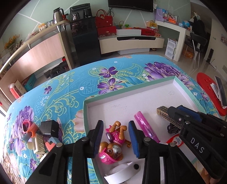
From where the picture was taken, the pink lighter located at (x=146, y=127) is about 16.3 centimetres away.
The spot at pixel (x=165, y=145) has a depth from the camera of 6.6 centimetres.
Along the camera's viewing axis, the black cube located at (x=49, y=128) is 15.5 centimetres out.
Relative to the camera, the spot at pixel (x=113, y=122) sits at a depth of 18.7 centimetres.
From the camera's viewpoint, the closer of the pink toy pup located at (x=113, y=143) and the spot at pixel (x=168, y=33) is the pink toy pup located at (x=113, y=143).
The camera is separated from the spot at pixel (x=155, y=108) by 19.8 centimetres.
